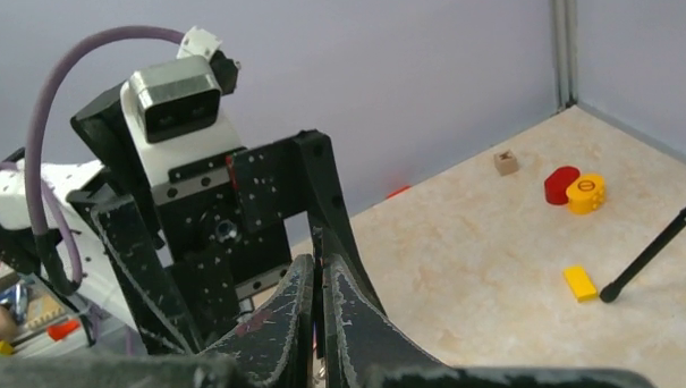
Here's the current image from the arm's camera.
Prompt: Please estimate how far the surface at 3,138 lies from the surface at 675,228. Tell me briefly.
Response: About 879 millimetres.

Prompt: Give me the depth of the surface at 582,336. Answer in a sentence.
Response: Its depth is about 603 millimetres.

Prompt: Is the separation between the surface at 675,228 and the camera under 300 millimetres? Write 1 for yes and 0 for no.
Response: 0

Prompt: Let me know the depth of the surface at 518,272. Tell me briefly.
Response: Estimated at 702 millimetres.

